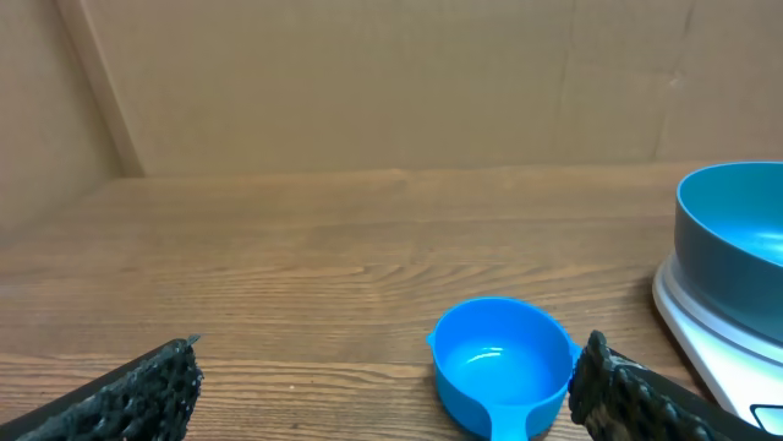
[request] how far left or right do the fingers have to go to be in line with the blue bowl at (729, 194)
[reply] right by 10.8 inches
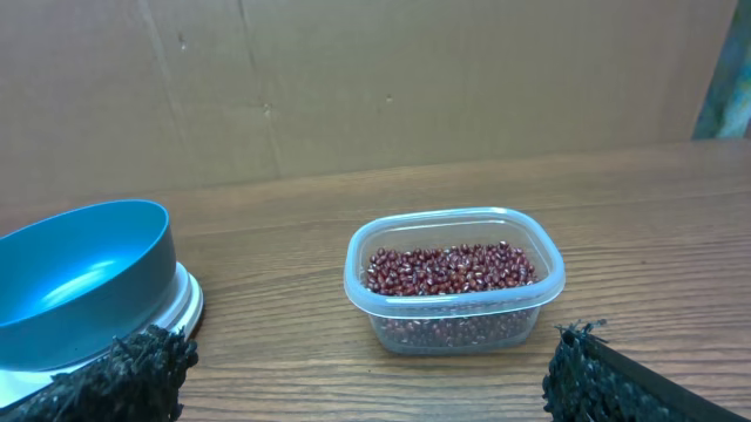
[request] how far left or right do the fingers have to go to be in line with the white scale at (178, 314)
[reply] left by 6.7 inches
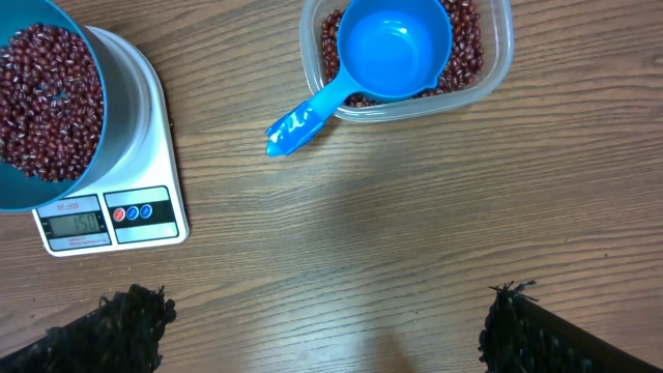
[request] how far left or right do the fingers have to go to be in line with the scale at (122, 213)
[reply] left by 8.2 inches
